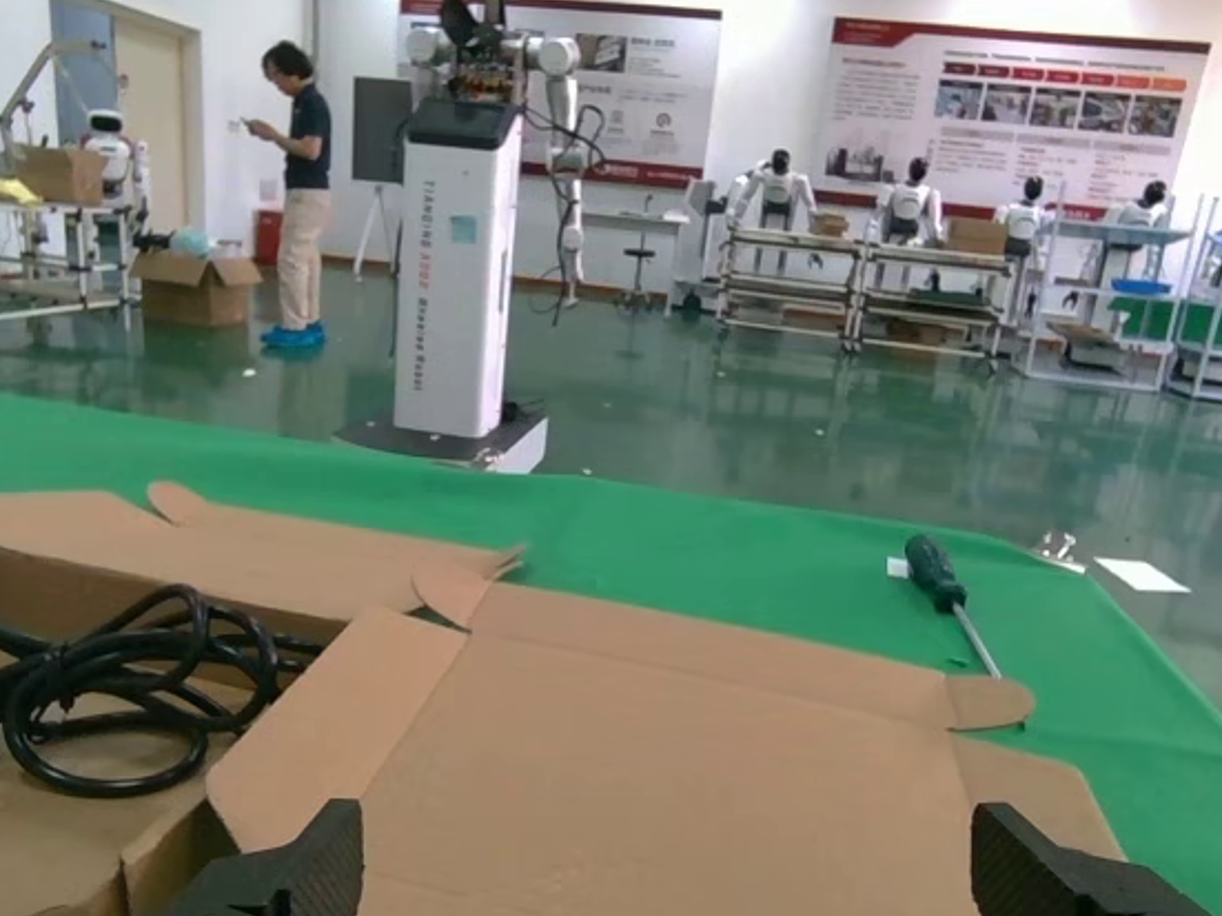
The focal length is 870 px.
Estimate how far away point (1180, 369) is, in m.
5.651
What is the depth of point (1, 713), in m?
0.380
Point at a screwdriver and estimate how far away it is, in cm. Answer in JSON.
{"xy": [930, 566], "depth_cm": 66.5}
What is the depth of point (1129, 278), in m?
5.871
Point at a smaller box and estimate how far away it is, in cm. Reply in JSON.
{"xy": [205, 291], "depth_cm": 511.9}
